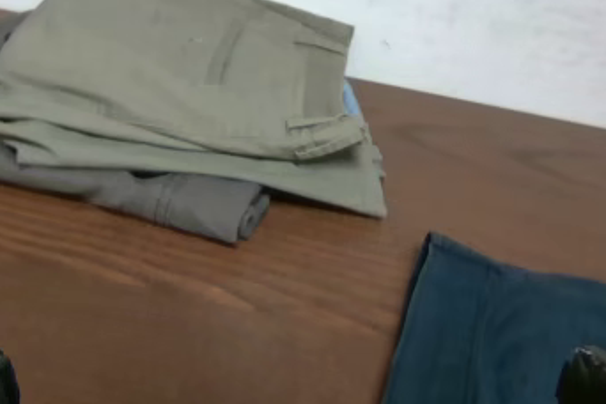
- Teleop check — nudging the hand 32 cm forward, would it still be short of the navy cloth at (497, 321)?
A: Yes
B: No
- B: No
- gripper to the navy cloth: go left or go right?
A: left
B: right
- B: right
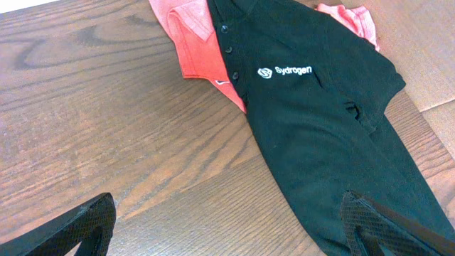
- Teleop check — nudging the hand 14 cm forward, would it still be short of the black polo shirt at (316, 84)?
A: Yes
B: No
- A: Yes
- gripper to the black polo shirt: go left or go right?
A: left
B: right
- B: right
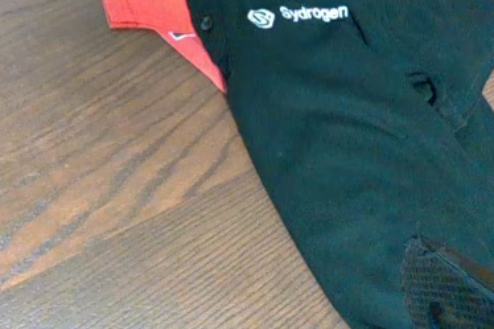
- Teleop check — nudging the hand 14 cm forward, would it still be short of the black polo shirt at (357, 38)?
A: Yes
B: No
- A: Yes
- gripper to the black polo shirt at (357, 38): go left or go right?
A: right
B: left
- A: right
